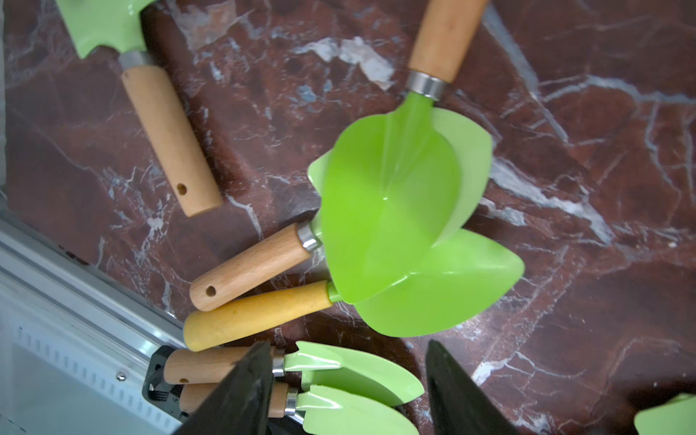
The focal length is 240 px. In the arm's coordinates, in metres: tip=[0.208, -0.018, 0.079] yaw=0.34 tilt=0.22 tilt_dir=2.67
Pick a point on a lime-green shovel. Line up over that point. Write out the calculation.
Lime-green shovel: at (100, 21)
Going straight down, the gripper lands at: (361, 276)
Error right in the image: about -0.144 m
Error up in the image: about 0.133 m
Image right, in the arm's axes = (cos(yaw), sin(yaw)) = (cos(0.34), sin(0.34)) = (0.943, 0.333)
Image up, in the arm's axes = (-sin(yaw), cos(yaw)) = (-0.333, 0.943)
Move = error right * image right + error up * image up = -0.144 * (0.943, 0.333) + 0.133 * (-0.333, 0.943) = (-0.180, 0.077) m
Goal = tip + move = (0.208, -0.018) + (-0.180, 0.077) = (0.028, 0.059) m
Distance to move = sqrt((-0.180)^2 + 0.077^2) = 0.196 m
Lined up before the move (within 0.02 m)? 0.196 >= 0.02, so no
